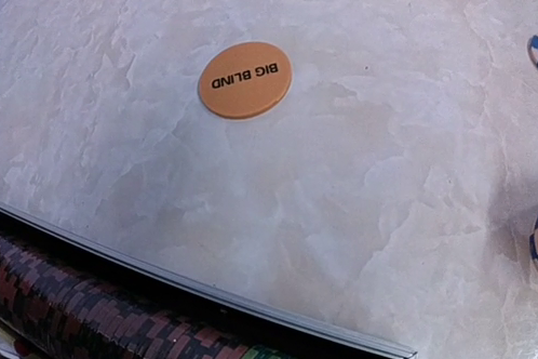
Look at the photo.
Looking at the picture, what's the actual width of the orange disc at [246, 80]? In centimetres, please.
about 4.8 cm

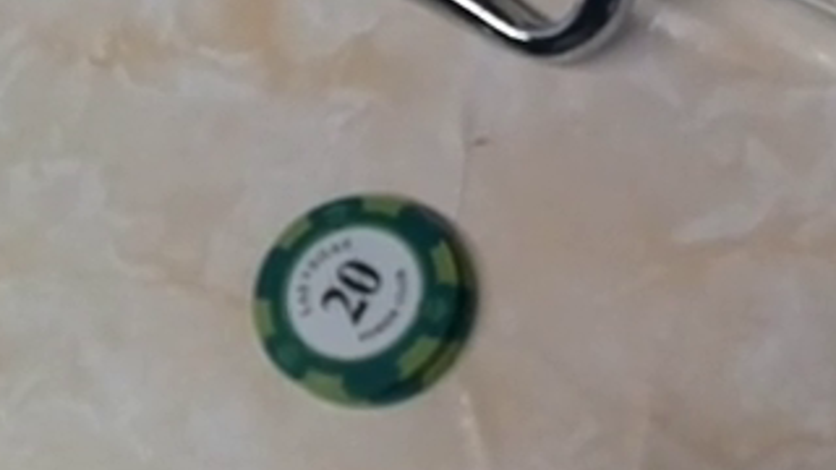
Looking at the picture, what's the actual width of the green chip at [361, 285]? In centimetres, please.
about 4.2 cm

